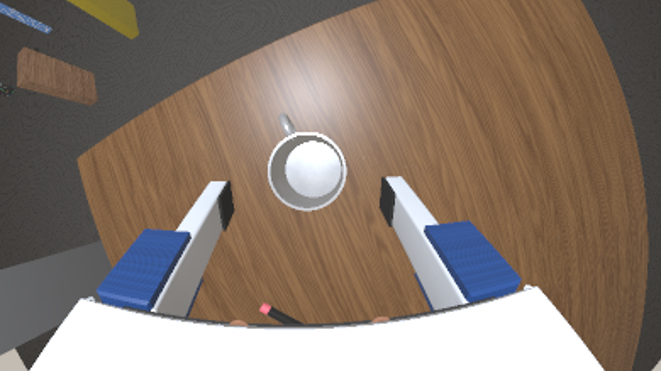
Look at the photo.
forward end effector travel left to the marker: 15.2 centimeters
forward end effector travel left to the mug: 23.5 centimeters
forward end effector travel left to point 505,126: 22.8 centimeters
